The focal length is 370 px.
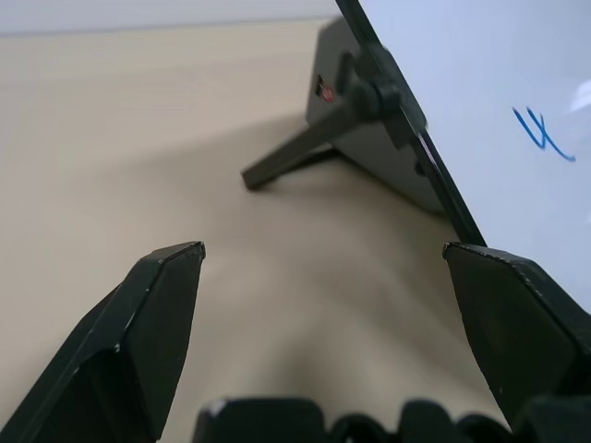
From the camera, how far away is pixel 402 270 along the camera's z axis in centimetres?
17.0

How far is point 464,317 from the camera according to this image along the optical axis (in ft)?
0.310

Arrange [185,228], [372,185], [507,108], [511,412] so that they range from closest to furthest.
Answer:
[511,412] < [507,108] < [185,228] < [372,185]

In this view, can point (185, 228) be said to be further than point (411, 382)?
Yes

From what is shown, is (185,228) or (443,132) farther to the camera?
(185,228)

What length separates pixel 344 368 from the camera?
0.130 m

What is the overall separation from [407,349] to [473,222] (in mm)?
55

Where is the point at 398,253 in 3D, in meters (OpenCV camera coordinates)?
(0.052, 0.014, 0.180)

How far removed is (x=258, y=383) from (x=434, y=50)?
0.454 ft

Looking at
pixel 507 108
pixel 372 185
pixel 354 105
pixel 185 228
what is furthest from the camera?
pixel 372 185

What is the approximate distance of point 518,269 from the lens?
7.4cm

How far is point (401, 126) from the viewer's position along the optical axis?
0.114m

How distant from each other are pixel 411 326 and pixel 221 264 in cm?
8.7

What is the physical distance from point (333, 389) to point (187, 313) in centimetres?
6.4

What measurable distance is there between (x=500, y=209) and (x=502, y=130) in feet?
0.122

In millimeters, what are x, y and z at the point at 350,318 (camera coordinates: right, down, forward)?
(23, 38, 148)

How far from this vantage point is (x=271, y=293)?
0.156 m

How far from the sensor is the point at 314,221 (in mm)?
196

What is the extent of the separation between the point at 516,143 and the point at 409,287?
75 mm

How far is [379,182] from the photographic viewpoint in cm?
22.7

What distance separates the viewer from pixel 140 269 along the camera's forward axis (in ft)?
0.243

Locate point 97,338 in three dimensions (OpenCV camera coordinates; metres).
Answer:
(-0.033, 0.019, 0.060)

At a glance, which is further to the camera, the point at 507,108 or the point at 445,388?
the point at 507,108
